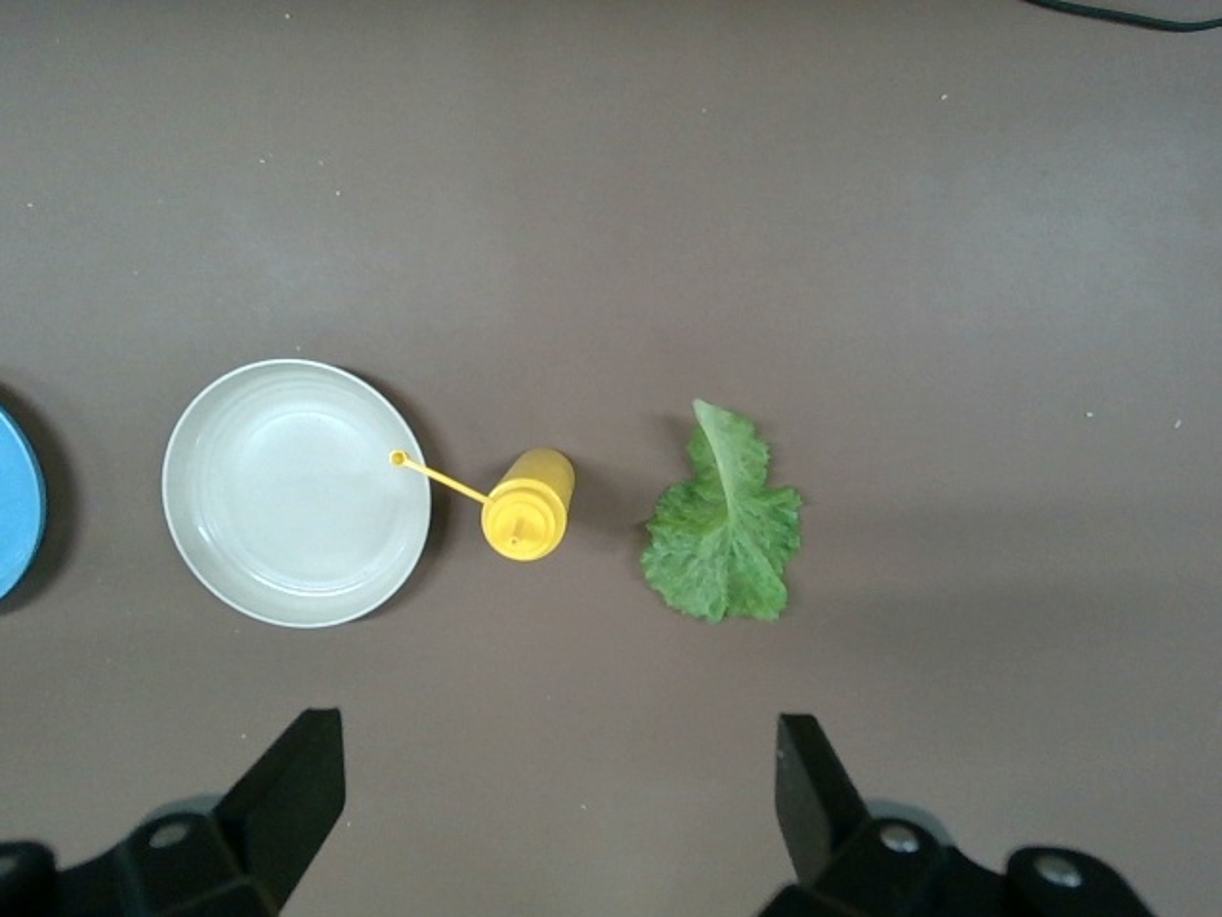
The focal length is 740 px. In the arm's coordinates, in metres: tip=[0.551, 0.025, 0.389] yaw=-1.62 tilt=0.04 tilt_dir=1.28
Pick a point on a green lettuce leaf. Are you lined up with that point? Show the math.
Green lettuce leaf: pixel (728, 530)
Spot straight below the gripper: (614, 485)
Error right in the image ≈ 0.083 m
Error up in the image ≈ -0.030 m
Image right, in the arm's axes = (cos(yaw), sin(yaw)) = (cos(-1.62), sin(-1.62)) = (-0.049, -0.999)
Image up, in the arm's axes = (-sin(yaw), cos(yaw)) = (0.999, -0.049)
Move = error right * image right + error up * image up = 0.083 * (-0.049, -0.999) + (-0.030) * (0.999, -0.049) = (-0.034, -0.081) m
Goal = tip + move = (0.551, 0.025) + (-0.034, -0.081) = (0.517, -0.056) m
Length of the move = sqrt((-0.034)^2 + (-0.081)^2) = 0.088 m
Lined up (within 0.02 m)? 0.088 >= 0.02, so no
